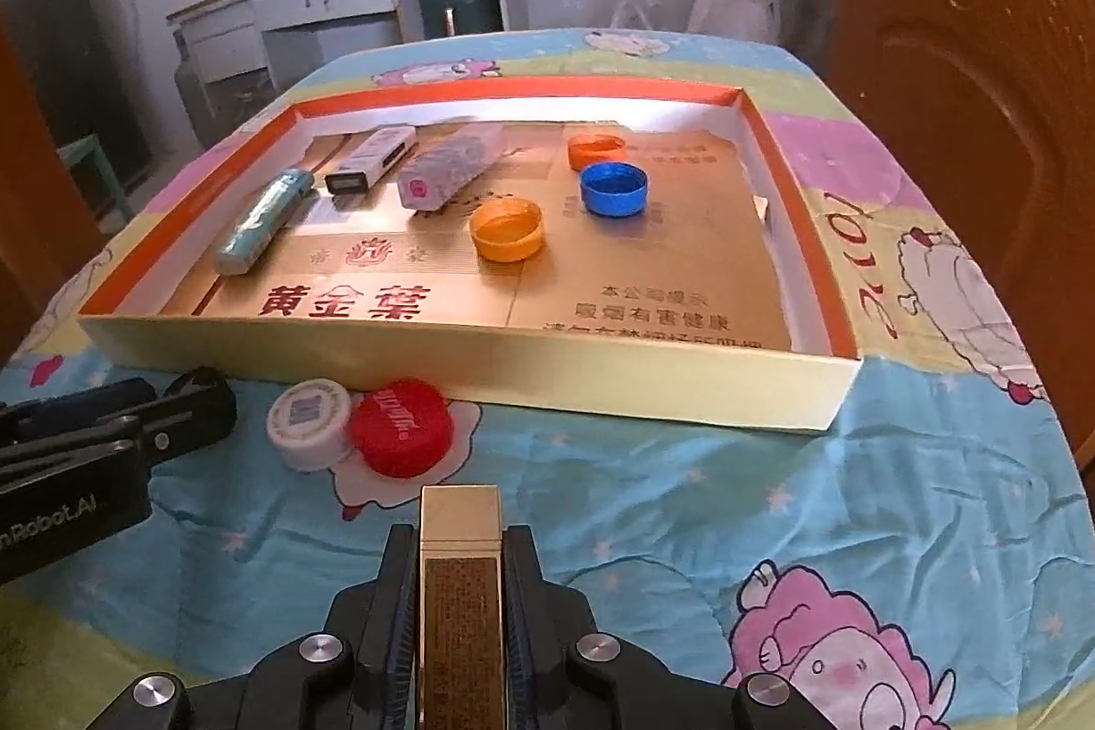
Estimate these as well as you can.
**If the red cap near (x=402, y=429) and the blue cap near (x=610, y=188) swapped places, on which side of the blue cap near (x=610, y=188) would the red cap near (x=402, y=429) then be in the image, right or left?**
Right.

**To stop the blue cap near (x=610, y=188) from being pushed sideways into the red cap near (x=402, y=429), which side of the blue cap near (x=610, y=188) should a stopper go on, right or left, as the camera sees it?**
Left.

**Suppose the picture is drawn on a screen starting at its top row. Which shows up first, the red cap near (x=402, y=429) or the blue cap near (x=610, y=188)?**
The blue cap.

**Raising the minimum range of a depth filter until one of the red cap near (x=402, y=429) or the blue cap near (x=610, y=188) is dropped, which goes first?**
The red cap.

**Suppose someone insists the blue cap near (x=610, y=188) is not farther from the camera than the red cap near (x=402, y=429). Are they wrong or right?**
Wrong.

